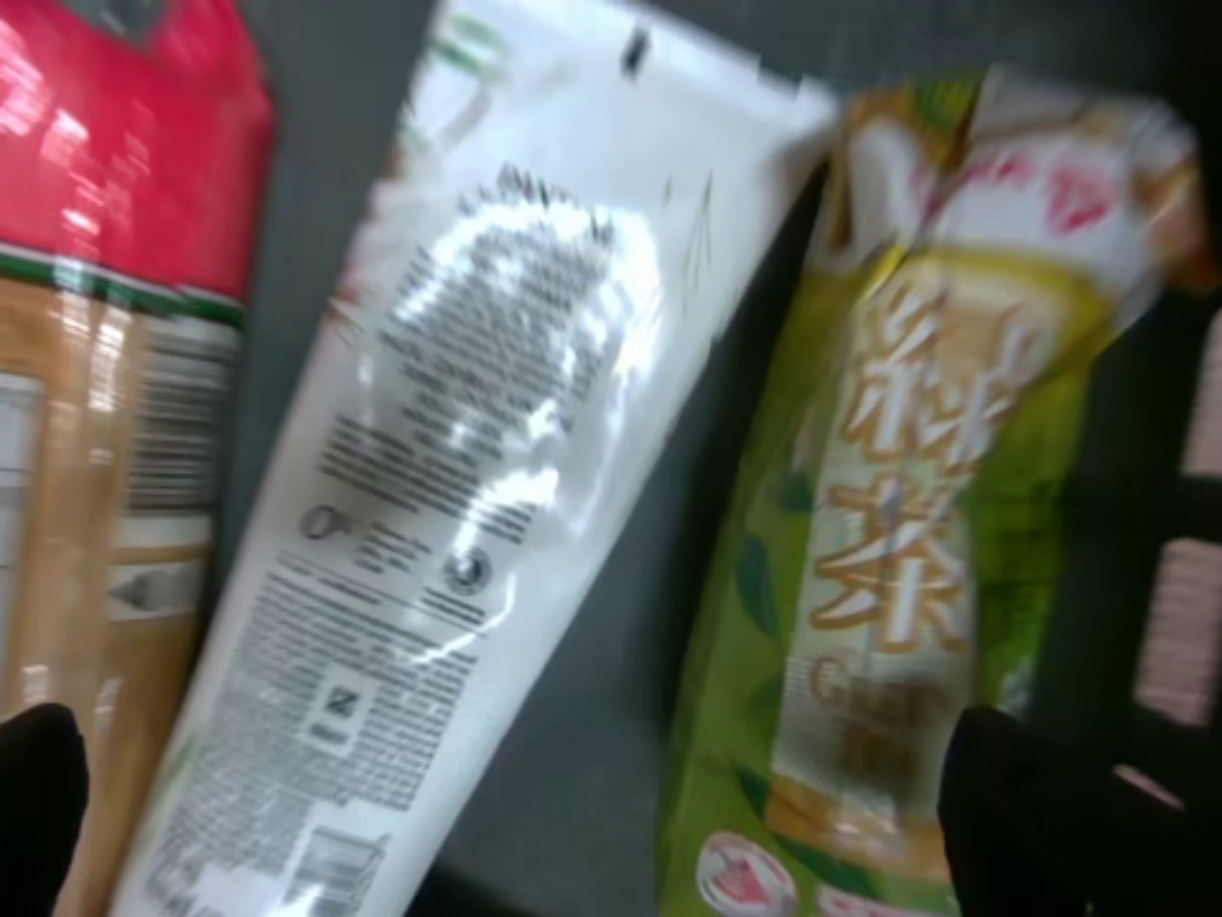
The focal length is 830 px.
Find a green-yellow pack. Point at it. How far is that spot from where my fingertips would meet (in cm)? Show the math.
Where the fingertips would meet: pixel (490, 753), depth ≈ 9.5 cm
Green-yellow pack: pixel (1009, 230), depth ≈ 10.6 cm
Forward = object depth - fingertip depth = 10.6 - 9.5 = 1.1 cm
Right of the fingertips ≈ 6.7 cm
Down from the fingertips ≈ -6.4 cm
Distance = sqrt(forward^2 + right^2 + down^2) = sqrt(1.1^2 + 6.7^2 + (-6.4)^2) = 9.3 cm
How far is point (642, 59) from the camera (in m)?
0.15
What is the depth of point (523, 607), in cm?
14.5
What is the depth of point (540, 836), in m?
0.17
